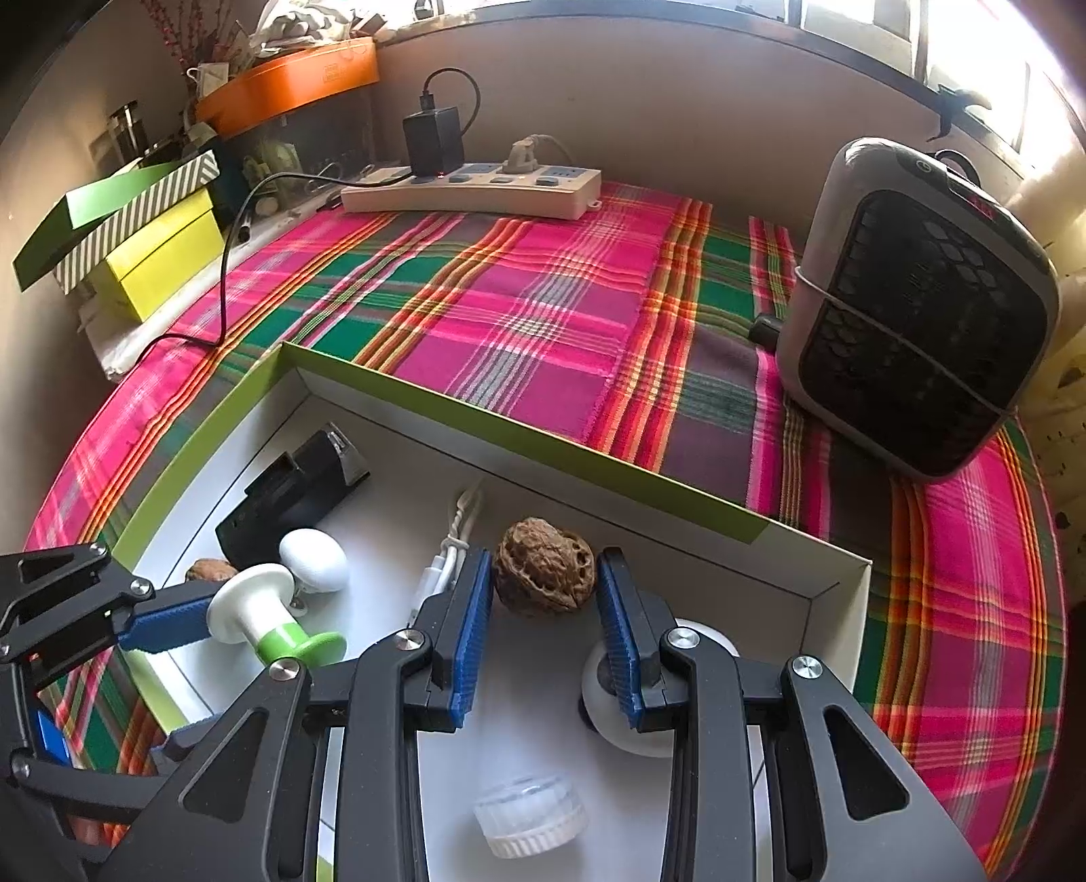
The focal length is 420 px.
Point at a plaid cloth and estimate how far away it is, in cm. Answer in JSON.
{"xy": [601, 329], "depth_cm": 20.5}
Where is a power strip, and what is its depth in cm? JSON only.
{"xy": [556, 191], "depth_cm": 27.3}
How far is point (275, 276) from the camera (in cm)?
27.7
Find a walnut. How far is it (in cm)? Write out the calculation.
Pixel: (544, 568)
Edges: (493, 566), (594, 566)
Size in pixels = 594 − 493 = 101 px
Actual size ≈ 2.7 cm
Distance from the camera = focal length × actual size ÷ size in pixels = 420 × 2.7 ÷ 101 = 11.2 cm
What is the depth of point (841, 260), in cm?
11.0
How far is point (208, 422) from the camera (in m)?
0.134
